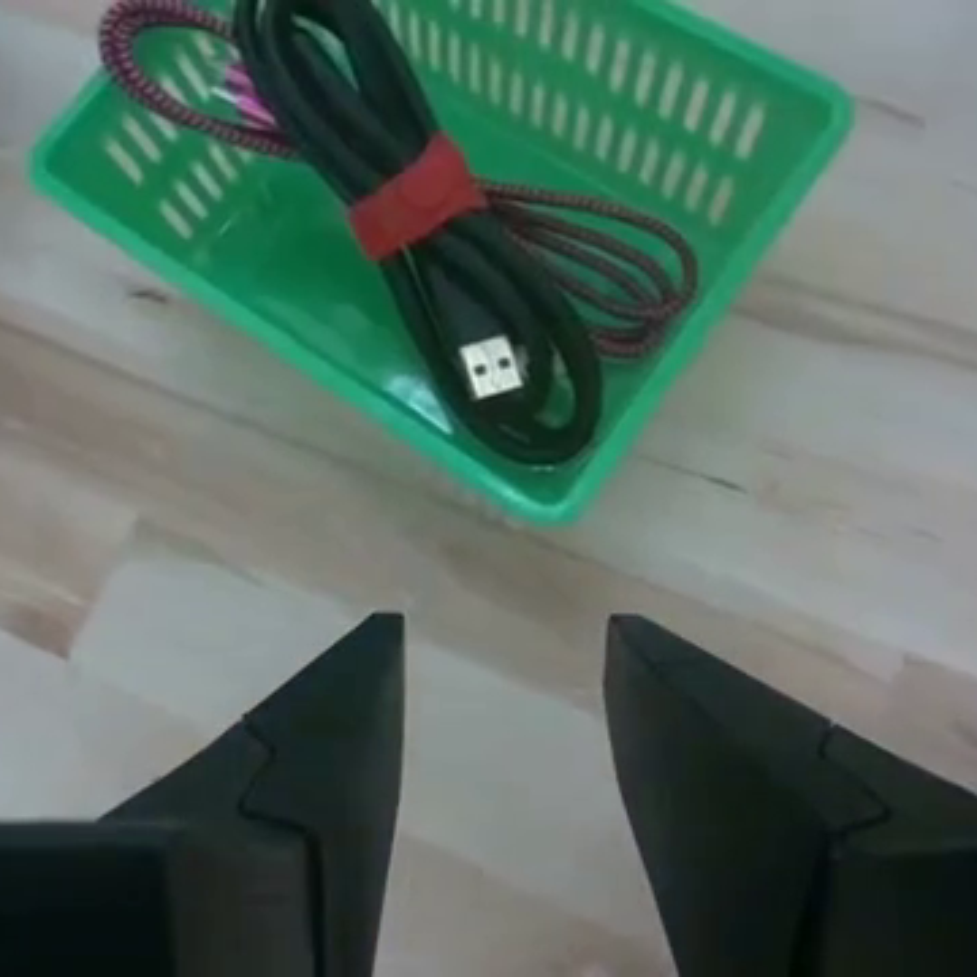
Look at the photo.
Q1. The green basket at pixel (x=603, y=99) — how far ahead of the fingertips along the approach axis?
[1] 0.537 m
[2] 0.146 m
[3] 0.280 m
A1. [2] 0.146 m

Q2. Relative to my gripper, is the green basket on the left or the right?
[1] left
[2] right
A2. [2] right

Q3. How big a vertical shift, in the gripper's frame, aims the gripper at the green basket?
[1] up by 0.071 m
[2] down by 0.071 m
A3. [1] up by 0.071 m

